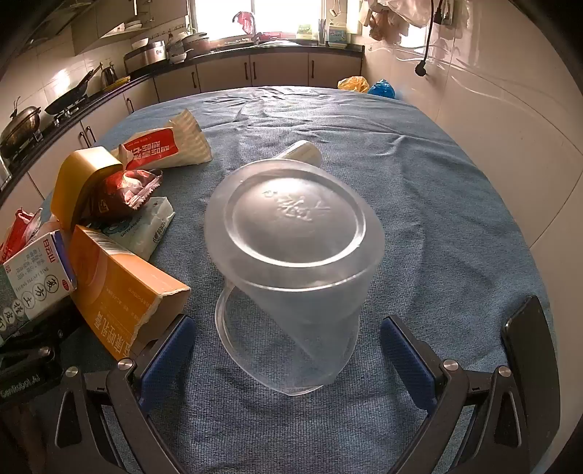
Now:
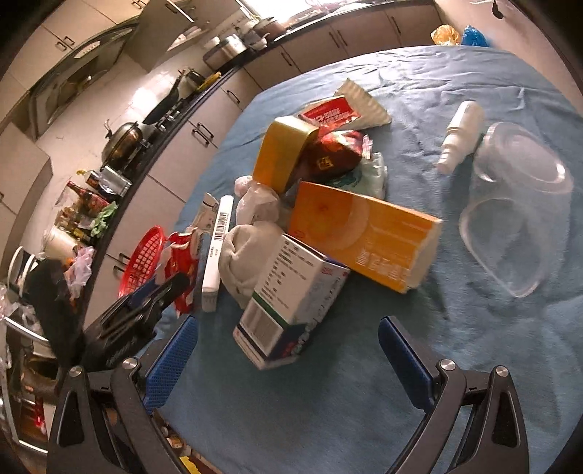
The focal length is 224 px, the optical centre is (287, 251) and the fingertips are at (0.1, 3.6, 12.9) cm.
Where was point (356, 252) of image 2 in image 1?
[95, 313]
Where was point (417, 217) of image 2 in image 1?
[144, 287]
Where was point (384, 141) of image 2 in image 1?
[192, 182]
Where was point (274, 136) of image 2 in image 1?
[66, 169]
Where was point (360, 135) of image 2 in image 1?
[150, 176]
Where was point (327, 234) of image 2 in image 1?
[81, 287]
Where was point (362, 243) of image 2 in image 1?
[98, 304]
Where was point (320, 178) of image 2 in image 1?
[100, 221]
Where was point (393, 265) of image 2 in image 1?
[117, 336]
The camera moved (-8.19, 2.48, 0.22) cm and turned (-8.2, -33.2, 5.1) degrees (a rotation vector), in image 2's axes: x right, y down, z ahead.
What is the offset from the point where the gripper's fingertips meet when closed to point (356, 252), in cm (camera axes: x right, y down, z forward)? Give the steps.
In image 1: (95, 313)
Lens distortion: too large to triangulate
Estimated depth: about 13.5 cm
Right of the camera: about 4.3 cm
Down from the camera: about 0.0 cm
Offset = (right, down, depth) - fingertips = (4.3, 0.0, 13.5) - (0.1, 3.6, 12.9) = (4.2, -3.6, 0.6) cm
Between the fingers? no
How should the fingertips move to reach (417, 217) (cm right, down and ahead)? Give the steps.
In image 1: (144, 287)
Lens distortion: too large to triangulate
Estimated depth: about 11.2 cm
Right of the camera: about 7.5 cm
Down from the camera: about -2.0 cm
Offset = (right, down, depth) - fingertips = (7.5, -2.0, 11.2) - (0.1, 3.6, 12.9) = (7.4, -5.6, -1.7) cm
Between the fingers? no
